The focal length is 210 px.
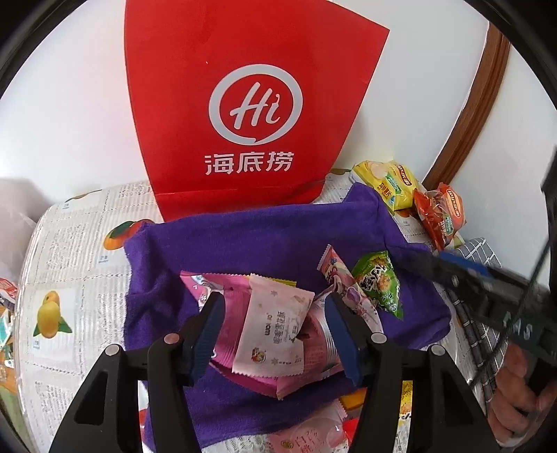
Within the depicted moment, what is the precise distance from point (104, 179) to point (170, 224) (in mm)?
201

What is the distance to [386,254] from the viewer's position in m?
0.22

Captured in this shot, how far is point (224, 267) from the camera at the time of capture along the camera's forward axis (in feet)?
0.76

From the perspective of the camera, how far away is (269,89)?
149 millimetres

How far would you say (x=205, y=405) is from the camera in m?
0.13

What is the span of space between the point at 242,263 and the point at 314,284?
0.09 meters

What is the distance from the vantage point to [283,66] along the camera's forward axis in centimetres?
13.3

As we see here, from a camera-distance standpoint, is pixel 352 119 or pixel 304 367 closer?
pixel 304 367

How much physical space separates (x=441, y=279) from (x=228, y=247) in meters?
0.21

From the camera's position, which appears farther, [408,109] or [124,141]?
[408,109]

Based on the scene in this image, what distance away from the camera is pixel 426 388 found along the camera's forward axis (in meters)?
0.05

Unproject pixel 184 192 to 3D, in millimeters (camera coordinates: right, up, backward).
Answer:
(-106, 58, -231)

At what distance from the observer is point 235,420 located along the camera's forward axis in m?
0.12

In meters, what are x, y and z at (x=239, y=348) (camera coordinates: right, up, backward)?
(-0.024, -0.074, -0.135)

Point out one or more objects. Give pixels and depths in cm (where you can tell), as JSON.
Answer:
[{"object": "tablecloth", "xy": [70, 265]}, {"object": "red paper bag", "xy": [251, 112], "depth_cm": 16.5}, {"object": "pale pink packet", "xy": [275, 331], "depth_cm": 14.0}, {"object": "purple towel", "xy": [265, 240], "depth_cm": 25.6}]

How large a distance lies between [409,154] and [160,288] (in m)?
0.59

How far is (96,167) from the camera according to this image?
24.7 cm

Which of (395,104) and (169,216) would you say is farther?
(395,104)
